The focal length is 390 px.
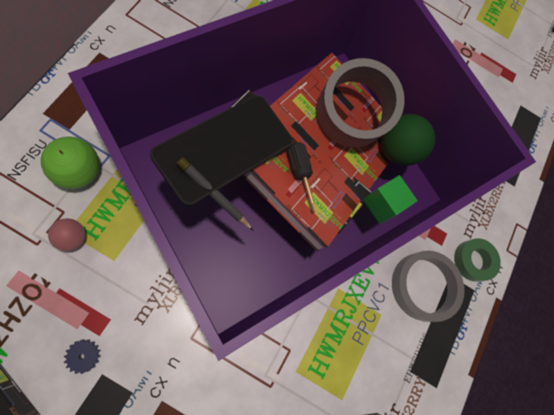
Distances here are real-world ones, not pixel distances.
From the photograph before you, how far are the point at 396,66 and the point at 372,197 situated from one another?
20.7 cm

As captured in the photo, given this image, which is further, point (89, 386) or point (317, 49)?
point (317, 49)

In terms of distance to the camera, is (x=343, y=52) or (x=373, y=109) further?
(x=343, y=52)

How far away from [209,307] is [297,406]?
166 millimetres

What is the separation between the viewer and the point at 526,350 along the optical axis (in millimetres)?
1544

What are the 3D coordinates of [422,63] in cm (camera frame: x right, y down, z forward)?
(18.8, -18.6, 49.6)

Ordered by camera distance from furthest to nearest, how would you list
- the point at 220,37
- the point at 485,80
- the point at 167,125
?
the point at 485,80 > the point at 167,125 > the point at 220,37

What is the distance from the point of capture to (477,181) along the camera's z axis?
507 mm

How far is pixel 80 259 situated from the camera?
0.48m

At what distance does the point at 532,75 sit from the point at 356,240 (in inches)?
18.47

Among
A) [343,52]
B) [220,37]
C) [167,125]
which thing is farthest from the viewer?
[343,52]

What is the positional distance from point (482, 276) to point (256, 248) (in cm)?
32.6

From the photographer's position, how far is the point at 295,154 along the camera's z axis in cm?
43.4

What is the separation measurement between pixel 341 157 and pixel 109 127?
0.29m

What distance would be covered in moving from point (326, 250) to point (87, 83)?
13.84 inches

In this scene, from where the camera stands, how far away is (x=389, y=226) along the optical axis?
563mm

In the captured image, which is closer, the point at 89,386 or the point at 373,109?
the point at 89,386

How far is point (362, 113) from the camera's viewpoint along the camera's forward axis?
0.53 metres

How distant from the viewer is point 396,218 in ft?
1.86

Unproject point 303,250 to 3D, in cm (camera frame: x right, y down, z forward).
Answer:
(3.7, 5.9, 53.2)

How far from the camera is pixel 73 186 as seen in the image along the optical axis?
47.5cm

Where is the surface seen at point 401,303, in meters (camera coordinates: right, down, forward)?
(0.171, 0.132, 0.526)

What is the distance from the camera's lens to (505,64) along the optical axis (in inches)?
27.03
